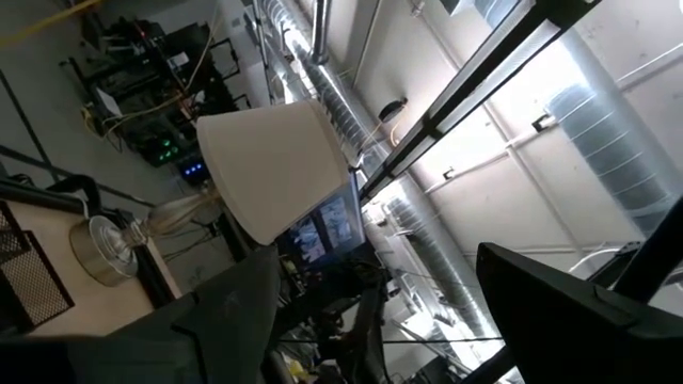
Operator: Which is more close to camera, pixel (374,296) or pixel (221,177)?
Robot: Pixel (221,177) is nearer.
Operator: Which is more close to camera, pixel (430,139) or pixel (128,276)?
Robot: Pixel (128,276) is nearer.
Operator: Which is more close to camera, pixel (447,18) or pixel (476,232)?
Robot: Pixel (447,18) is nearer.
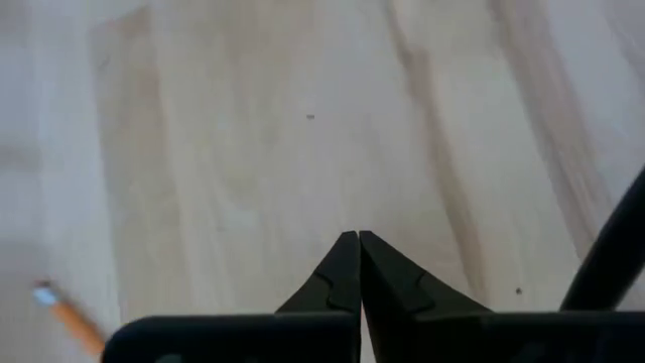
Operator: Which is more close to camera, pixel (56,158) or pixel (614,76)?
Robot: Pixel (614,76) is nearer.
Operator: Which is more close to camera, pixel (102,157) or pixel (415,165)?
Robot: Pixel (415,165) is nearer.
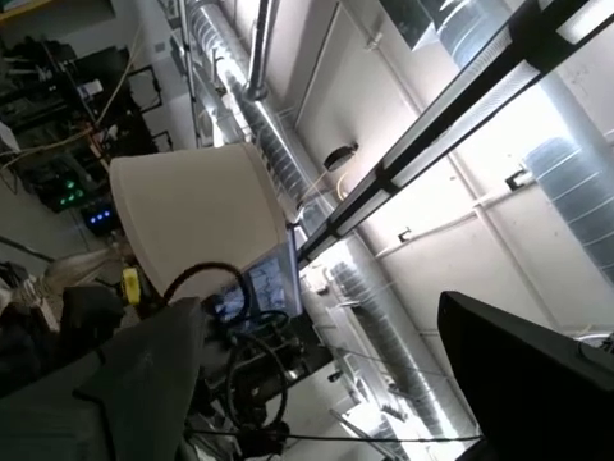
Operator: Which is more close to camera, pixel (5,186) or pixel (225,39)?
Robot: Pixel (5,186) is nearer.
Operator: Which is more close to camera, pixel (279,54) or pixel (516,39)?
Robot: Pixel (516,39) is nearer.
